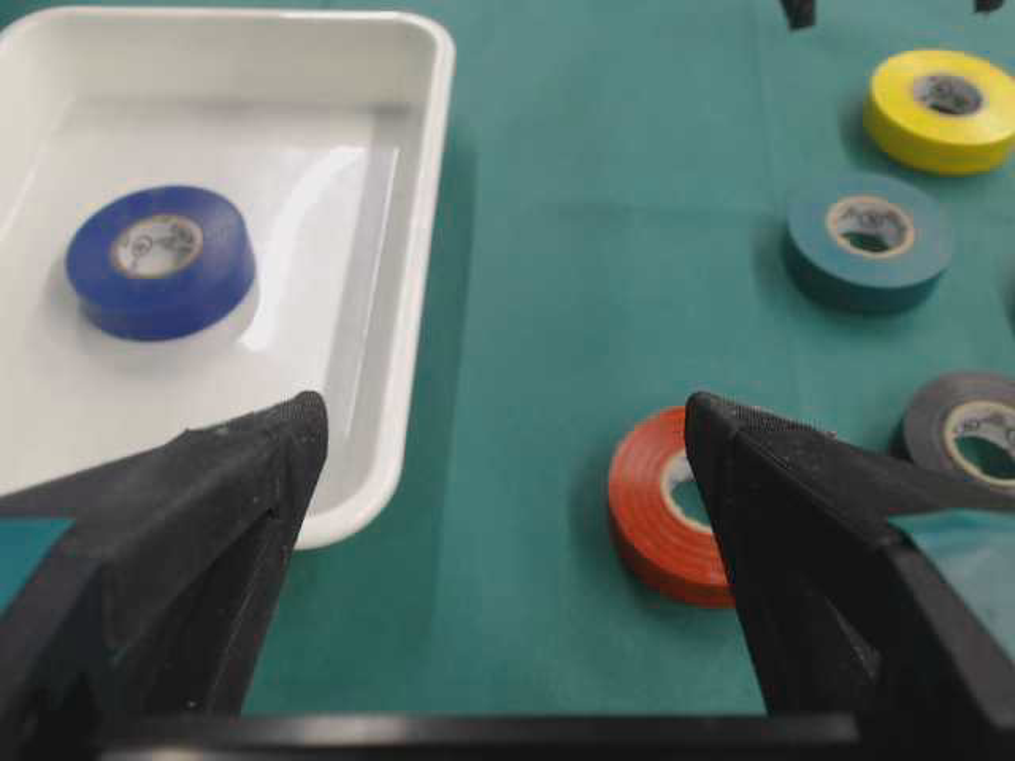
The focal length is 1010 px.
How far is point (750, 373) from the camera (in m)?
0.408
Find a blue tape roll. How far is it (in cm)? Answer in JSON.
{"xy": [160, 265], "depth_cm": 43.6}
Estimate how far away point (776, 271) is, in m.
0.443
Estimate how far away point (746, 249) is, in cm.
45.2
